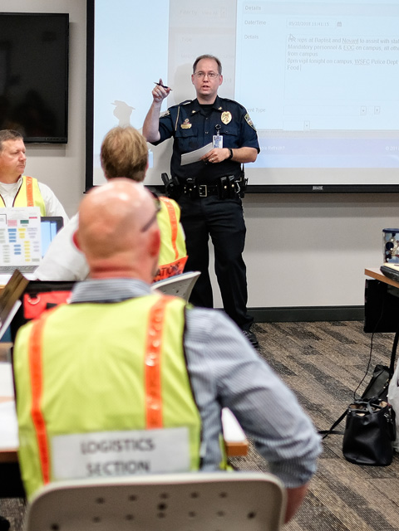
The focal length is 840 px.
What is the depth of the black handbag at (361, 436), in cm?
360.4
